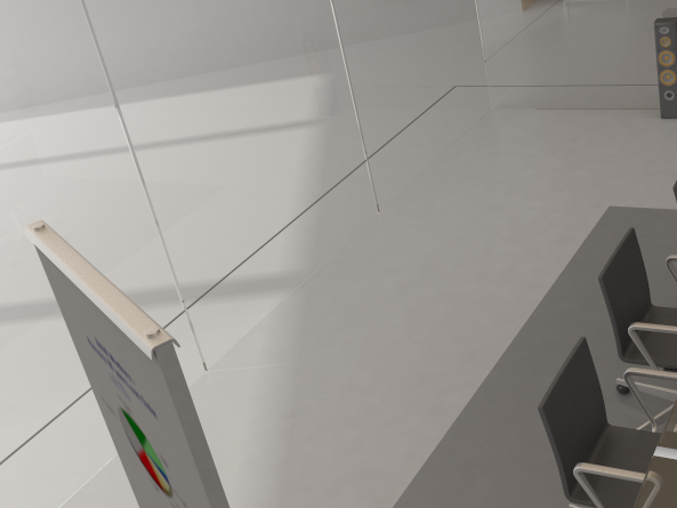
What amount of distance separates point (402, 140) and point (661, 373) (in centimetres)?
374

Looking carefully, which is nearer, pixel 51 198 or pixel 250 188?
pixel 51 198

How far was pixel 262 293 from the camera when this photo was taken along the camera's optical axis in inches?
228

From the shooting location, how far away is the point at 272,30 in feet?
18.7

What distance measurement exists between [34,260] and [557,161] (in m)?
3.77

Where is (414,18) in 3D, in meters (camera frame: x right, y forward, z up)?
(0.53, 6.98, 1.63)

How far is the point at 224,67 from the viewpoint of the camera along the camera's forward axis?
17.7 ft

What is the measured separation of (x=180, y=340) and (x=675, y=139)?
12.0 ft

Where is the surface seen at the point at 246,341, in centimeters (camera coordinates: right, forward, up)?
(-51, 564, -49)

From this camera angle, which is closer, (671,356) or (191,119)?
(671,356)

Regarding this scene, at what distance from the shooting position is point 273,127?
5768 mm

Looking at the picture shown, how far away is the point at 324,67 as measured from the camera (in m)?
6.14

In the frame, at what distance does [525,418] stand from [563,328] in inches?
29.1

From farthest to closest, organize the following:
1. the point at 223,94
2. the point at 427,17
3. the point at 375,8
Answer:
the point at 427,17 > the point at 375,8 > the point at 223,94

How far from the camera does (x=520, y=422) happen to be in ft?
14.6

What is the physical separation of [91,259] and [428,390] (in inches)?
66.5

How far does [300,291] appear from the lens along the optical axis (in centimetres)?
603

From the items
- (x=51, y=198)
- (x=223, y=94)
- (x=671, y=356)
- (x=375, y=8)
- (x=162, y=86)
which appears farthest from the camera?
(x=375, y=8)

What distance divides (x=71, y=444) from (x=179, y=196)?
4.32 feet

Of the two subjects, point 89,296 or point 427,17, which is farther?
point 427,17

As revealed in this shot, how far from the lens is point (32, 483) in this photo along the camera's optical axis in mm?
4548

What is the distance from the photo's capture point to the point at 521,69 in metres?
7.77

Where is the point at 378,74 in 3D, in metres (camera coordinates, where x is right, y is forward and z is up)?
(0.26, 6.65, 1.18)
